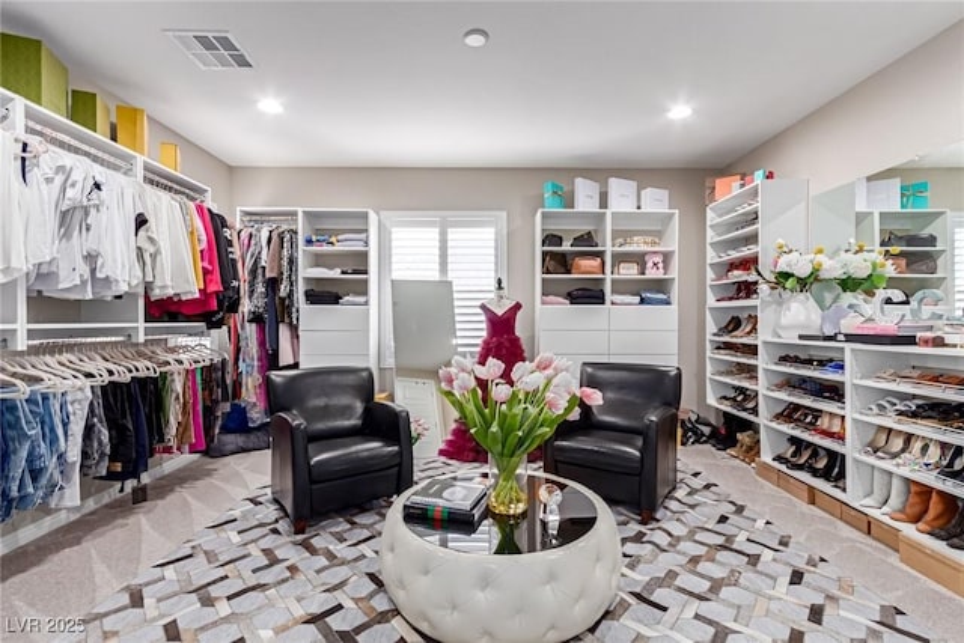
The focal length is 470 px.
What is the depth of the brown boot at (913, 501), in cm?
239.1
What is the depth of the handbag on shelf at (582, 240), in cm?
457.0
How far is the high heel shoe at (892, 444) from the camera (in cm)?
257.6
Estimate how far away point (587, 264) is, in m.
4.535
